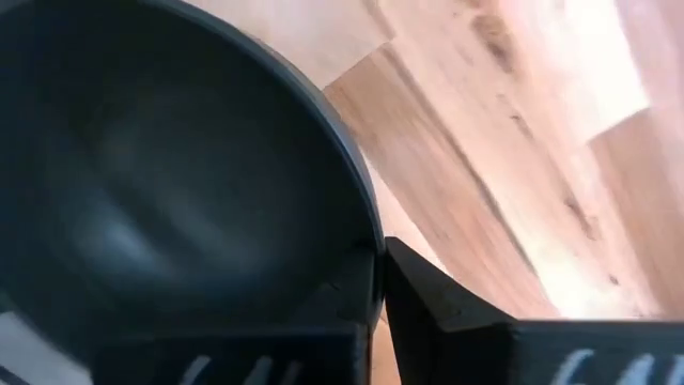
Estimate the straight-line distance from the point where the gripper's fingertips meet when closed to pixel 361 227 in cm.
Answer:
1.3

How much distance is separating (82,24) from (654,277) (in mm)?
320

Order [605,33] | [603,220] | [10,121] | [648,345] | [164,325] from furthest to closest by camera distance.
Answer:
1. [603,220]
2. [605,33]
3. [164,325]
4. [10,121]
5. [648,345]

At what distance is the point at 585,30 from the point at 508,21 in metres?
0.039

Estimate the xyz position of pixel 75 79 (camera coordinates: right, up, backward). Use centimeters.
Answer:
(-9.0, 3.7, -11.3)

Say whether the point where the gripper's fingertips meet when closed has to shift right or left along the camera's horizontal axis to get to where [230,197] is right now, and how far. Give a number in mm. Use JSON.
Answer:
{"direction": "left", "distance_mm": 57}

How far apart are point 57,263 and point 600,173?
0.267 metres

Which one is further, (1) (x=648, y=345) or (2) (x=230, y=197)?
(2) (x=230, y=197)

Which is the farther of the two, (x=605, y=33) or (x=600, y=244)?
(x=600, y=244)

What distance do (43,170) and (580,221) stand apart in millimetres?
265

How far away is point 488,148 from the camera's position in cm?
18.8

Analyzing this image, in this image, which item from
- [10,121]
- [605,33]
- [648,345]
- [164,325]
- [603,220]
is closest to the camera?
[648,345]

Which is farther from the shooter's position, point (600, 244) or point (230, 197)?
point (600, 244)

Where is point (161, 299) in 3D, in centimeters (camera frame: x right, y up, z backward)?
(-7.9, -4.5, -14.6)

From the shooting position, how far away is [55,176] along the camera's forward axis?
0.424ft

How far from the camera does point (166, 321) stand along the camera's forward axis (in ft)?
0.476

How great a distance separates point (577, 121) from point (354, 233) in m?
0.145

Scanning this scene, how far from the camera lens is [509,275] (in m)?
0.221

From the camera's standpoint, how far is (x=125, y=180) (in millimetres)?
135

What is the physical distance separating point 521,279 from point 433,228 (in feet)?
0.234

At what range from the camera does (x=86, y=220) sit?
0.452 feet

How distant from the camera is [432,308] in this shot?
0.208ft

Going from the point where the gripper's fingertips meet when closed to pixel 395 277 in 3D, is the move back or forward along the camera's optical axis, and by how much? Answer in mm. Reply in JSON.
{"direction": "back", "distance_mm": 27}

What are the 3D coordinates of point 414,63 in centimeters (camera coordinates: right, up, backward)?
(3.2, 6.4, -17.0)

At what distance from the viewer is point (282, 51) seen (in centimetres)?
16.7

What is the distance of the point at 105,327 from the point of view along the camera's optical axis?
141mm

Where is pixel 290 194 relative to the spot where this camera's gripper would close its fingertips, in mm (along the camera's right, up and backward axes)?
(-32, 18, -21)
